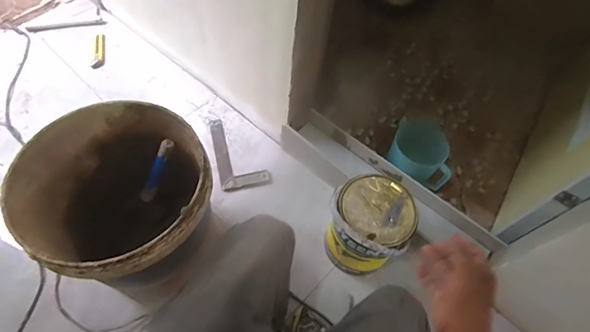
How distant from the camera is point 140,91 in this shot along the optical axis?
3.649 feet

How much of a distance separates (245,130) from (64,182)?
49.3cm

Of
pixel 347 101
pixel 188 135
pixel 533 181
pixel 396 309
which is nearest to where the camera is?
pixel 396 309

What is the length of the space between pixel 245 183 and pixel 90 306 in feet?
1.453

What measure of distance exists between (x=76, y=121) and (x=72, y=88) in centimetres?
54.9

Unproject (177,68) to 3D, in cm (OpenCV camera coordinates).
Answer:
(-37.8, -31.6, 116.6)

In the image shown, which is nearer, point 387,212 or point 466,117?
point 387,212

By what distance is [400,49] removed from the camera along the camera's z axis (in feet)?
4.030

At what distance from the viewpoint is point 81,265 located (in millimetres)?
507

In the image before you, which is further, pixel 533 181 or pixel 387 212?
pixel 533 181

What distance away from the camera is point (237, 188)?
0.950 meters

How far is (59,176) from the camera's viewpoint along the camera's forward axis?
0.667 m

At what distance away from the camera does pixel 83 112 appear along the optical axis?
2.134 feet

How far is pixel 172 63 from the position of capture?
1173mm

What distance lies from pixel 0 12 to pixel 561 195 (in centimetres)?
186.2

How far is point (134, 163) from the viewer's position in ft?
2.556

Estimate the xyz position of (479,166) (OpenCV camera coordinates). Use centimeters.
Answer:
(53.6, 0.2, 102.7)

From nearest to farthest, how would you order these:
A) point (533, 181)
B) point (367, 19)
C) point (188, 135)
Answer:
point (188, 135)
point (533, 181)
point (367, 19)

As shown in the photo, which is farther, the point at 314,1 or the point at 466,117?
the point at 466,117

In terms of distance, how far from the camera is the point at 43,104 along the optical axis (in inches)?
41.99

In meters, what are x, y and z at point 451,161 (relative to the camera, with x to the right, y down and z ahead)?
(0.456, -0.012, 1.037)

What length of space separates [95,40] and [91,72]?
147mm

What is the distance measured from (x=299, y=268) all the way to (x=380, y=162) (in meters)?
0.343
